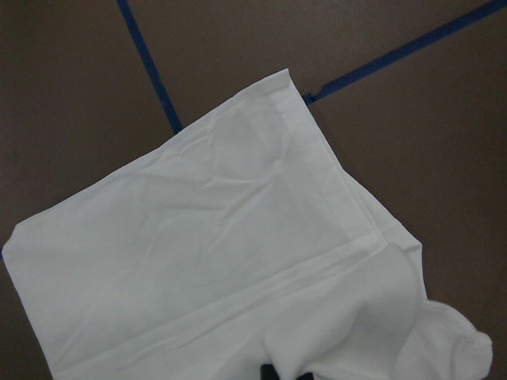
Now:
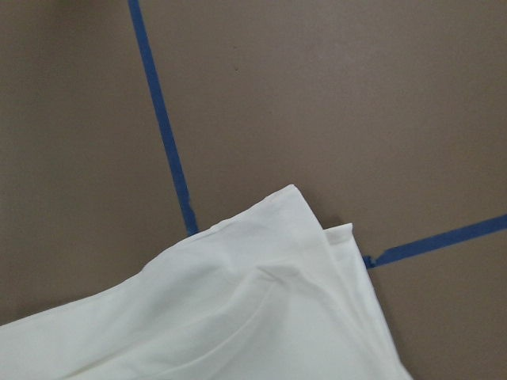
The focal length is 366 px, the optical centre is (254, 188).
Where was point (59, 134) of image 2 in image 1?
[46, 43]
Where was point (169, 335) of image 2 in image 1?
[155, 183]
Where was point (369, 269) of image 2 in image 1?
[309, 103]
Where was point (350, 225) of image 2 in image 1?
[290, 70]
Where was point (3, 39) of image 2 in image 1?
out of view
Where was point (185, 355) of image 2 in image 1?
[170, 196]
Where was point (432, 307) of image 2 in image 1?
[363, 123]
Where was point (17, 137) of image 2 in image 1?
[13, 53]
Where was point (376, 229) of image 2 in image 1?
[312, 70]
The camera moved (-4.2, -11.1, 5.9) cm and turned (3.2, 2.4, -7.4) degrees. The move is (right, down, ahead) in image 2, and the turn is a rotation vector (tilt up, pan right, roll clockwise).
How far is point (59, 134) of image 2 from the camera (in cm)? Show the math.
Same point in image 1: (46, 43)
Lens distortion: small
Corrected for the turn = (46, 43) rotated by (-3.2, -2.4, 7.4) degrees = (50, 37)
Parallax in y = 37 − 134 = -97 px
Pixels from centre = 37 − 188 = -151 px
Depth = (focal length × move down − pixels from centre × move ahead) / parallax = (366 × (-11.1) − (-151) × 5.9) / (-97) = (-4062.6 − (-890.9)) / (-97) = -3171.7 / (-97) = 32.7 cm
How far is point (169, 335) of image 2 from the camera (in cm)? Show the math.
Same point in image 1: (155, 183)
Lens distortion: small
Corrected for the turn = (155, 183) rotated by (-3.2, -2.4, 7.4) degrees = (139, 190)
Parallax in y = 190 − 335 = -145 px
Pixels from centre = 190 − 188 = 2 px
Depth = (focal length × move down − pixels from centre × move ahead) / parallax = (366 × (-11.1) − 2 × 5.9) / (-145) = (-4062.6 − 11.8) / (-145) = -4074.4 / (-145) = 28.1 cm
